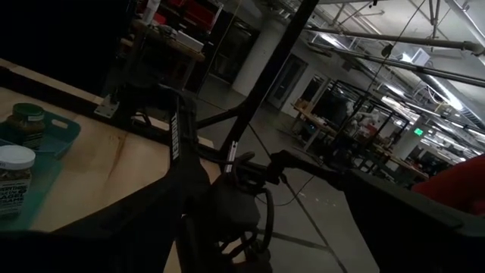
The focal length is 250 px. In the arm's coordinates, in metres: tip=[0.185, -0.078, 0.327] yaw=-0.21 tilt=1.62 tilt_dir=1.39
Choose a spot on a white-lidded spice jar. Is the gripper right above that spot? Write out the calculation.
White-lidded spice jar: pixel (17, 155)
Going straight down, the gripper lands: below the image
Offset right in the image ≈ -0.248 m
Offset up in the image ≈ 0.227 m
Image right, in the arm's axes = (cos(yaw), sin(yaw)) = (cos(-0.21), sin(-0.21)) = (0.978, -0.208)
Image up, in the arm's axes = (-sin(yaw), cos(yaw)) = (0.208, 0.978)
Move = offset right * image right + offset up * image up = -0.248 * (0.978, -0.208) + 0.227 * (0.208, 0.978) = (-0.195, 0.274) m
New position = tip + move = (0.185, -0.078) + (-0.195, 0.274) = (-0.010, 0.196) m
Distance to move = sqrt((-0.195)^2 + 0.274^2) = 0.336 m
Lined up (within 0.02 m)? 0.336 >= 0.02, so no
